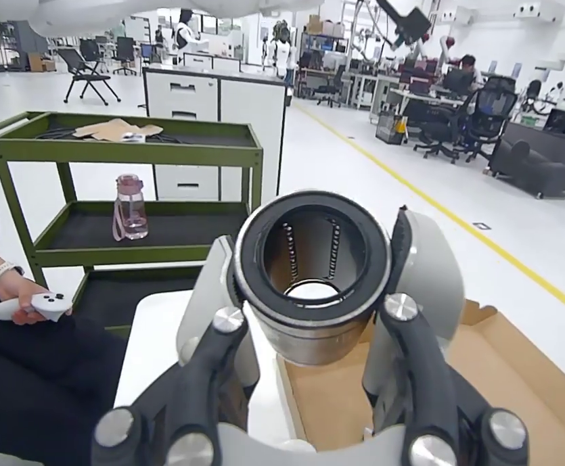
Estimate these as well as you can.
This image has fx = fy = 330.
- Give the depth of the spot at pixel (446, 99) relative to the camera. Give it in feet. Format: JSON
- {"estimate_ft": 12.2}
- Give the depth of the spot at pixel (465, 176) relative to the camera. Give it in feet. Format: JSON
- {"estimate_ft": 10.5}
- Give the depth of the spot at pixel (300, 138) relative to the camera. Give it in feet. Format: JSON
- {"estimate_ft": 13.1}
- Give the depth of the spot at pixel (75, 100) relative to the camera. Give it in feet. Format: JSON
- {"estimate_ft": 14.1}
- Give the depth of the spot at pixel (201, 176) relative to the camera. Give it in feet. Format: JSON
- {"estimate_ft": 6.6}
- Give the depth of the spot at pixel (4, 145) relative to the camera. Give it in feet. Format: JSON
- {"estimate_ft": 2.7}
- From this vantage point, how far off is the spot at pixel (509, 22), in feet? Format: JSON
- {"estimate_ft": 15.7}
